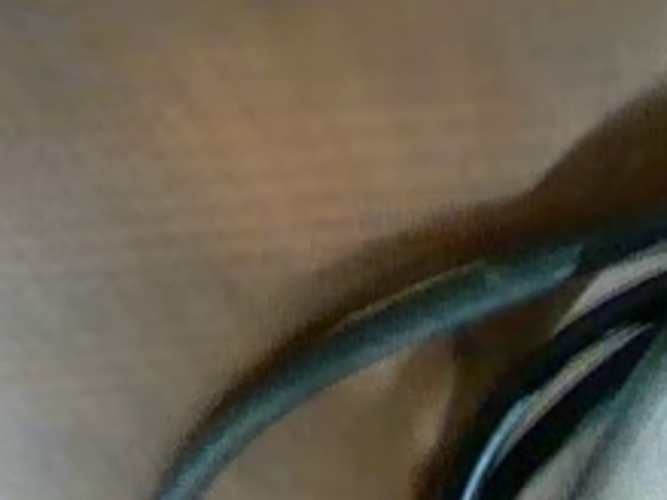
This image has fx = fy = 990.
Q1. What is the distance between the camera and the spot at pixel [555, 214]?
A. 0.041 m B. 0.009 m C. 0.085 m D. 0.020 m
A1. C

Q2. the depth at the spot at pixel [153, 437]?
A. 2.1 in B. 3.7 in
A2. B

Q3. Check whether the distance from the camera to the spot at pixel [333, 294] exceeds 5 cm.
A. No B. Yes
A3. B

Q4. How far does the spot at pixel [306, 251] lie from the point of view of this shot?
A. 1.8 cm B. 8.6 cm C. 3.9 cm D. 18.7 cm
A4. B

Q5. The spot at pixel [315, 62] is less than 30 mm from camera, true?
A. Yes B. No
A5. B

